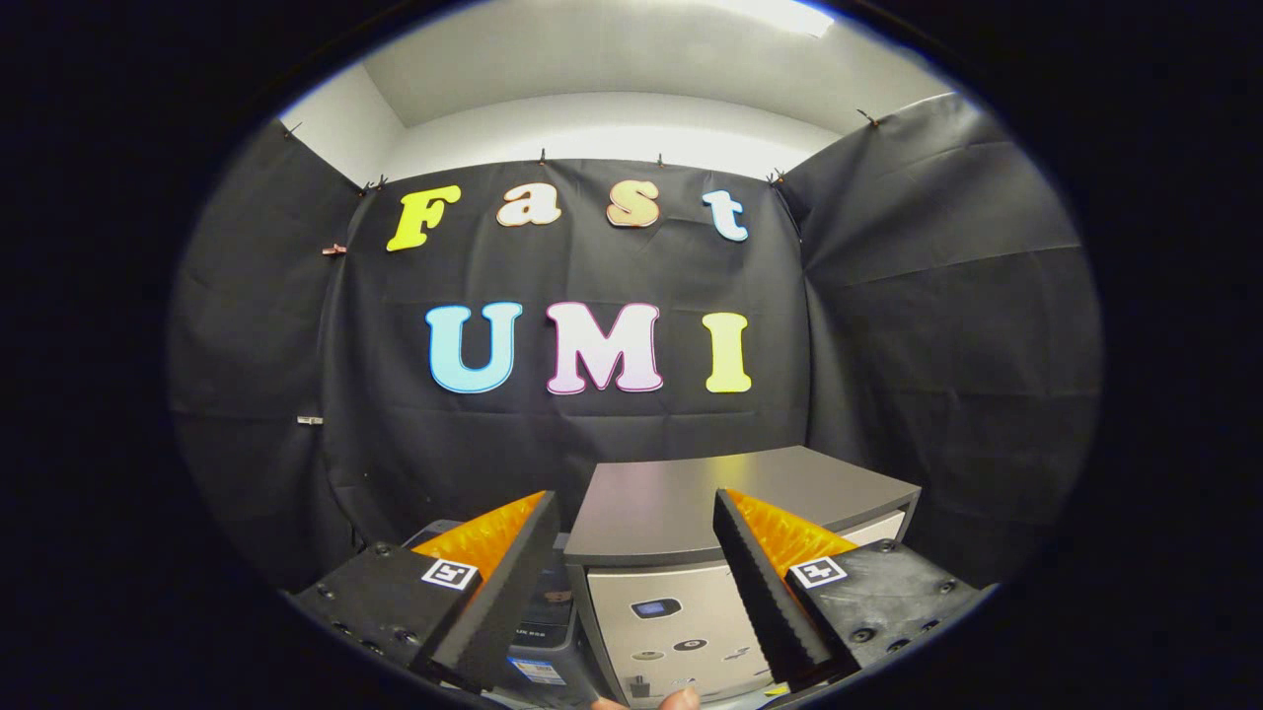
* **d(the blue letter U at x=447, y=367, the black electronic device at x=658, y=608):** 933 mm
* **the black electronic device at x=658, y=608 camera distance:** 192 mm
